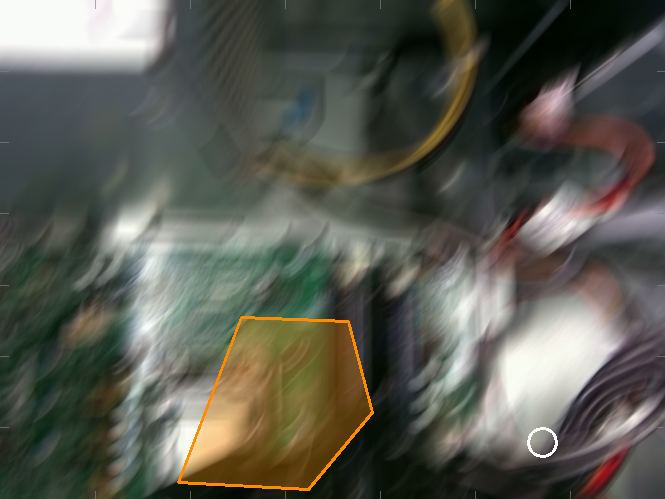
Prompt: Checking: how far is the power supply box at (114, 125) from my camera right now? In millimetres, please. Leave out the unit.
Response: 70

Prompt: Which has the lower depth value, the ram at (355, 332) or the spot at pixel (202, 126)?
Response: spot at pixel (202, 126)

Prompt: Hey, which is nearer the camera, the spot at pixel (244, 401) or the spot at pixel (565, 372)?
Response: spot at pixel (244, 401)

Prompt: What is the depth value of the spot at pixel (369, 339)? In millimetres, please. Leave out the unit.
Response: 171

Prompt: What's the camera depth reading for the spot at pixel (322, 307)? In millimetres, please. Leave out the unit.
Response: 190

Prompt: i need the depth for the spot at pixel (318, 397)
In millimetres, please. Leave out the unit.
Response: 186

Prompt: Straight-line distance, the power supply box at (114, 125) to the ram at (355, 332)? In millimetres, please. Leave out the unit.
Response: 122

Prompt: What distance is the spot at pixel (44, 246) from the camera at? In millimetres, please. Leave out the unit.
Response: 186

